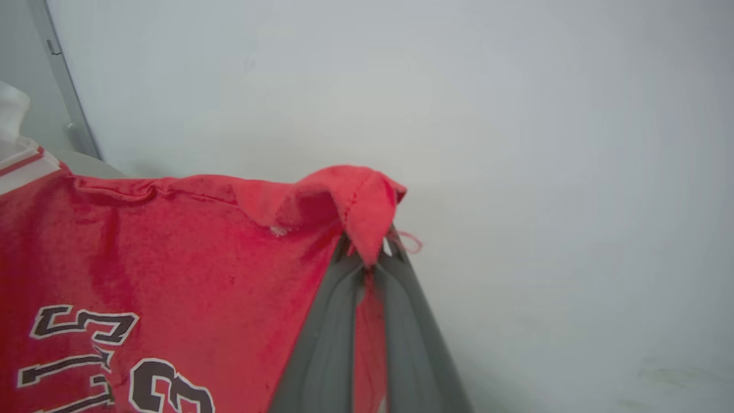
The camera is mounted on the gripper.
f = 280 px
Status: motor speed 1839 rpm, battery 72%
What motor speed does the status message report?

1839 rpm

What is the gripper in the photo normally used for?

It is used to grasp and hold objects so they can be moved.

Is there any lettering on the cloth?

Yes, there are dark letters with white outlines on it.

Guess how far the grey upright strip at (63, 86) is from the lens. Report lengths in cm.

69.5 cm.

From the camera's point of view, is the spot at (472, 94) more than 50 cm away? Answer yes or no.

No.

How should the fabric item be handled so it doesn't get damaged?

Grip it gently and avoid pulling on the loose threads at its edge.

